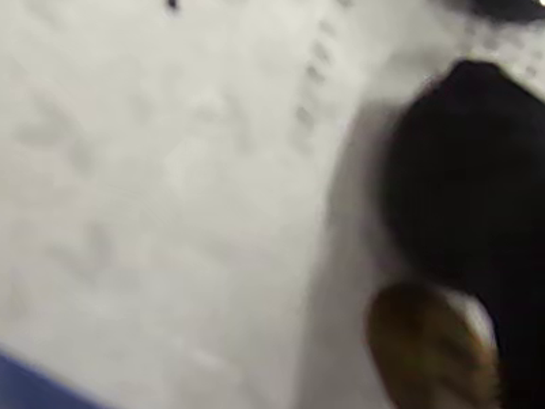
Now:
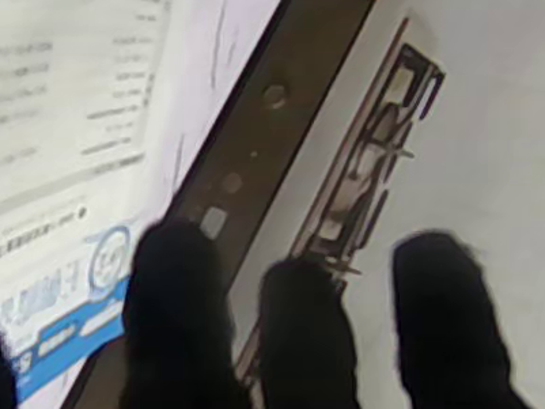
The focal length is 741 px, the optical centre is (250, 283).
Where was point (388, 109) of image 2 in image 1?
hidden
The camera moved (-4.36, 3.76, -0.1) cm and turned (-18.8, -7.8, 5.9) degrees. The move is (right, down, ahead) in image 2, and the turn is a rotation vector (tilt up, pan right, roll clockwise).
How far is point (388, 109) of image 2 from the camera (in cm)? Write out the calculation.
Match in image 1: hidden, so can't triangulate
Depth ≈ 59.8 cm
